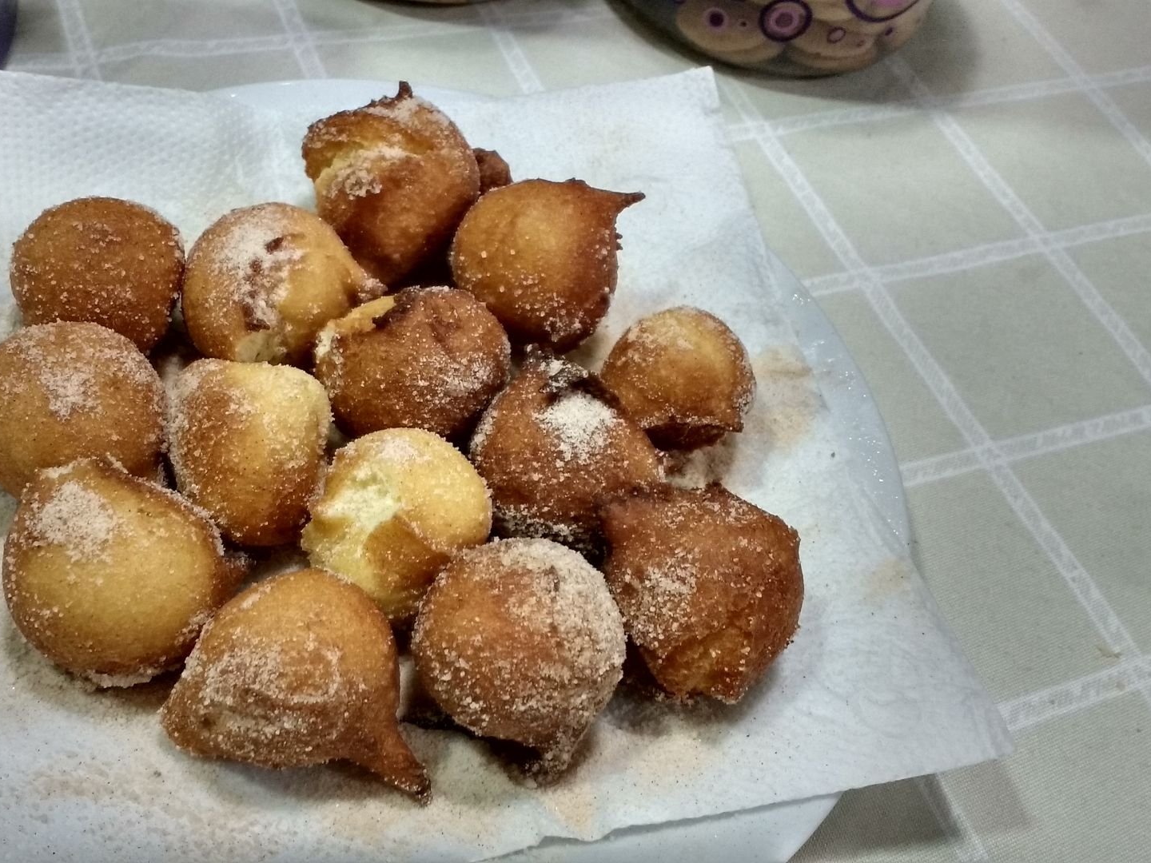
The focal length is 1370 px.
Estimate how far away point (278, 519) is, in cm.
30.3
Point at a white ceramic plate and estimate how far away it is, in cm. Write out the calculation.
Pixel: (870, 471)
Endpoints: (232, 96), (831, 794)
Apparent size = sqrt((831 - 232)**2 + (794 - 96)**2) = 920 px
Physical size ~ 22.6 cm
Depth = focal length * physical size / apparent size = 1370 * 22.6 / 920 = 33.7 cm
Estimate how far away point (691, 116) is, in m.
0.411
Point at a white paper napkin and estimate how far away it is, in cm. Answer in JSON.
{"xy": [110, 753], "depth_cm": 28.1}
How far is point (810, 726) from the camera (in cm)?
29.6
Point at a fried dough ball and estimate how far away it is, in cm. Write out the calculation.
Pixel: (296, 684)
Endpoints: (189, 659), (397, 705)
Apparent size = sqrt((397 - 189)**2 + (705 - 659)**2) = 213 px
Physical size ~ 4.2 cm
Depth = focal length * physical size / apparent size = 1370 * 4.2 / 213 = 27.0 cm
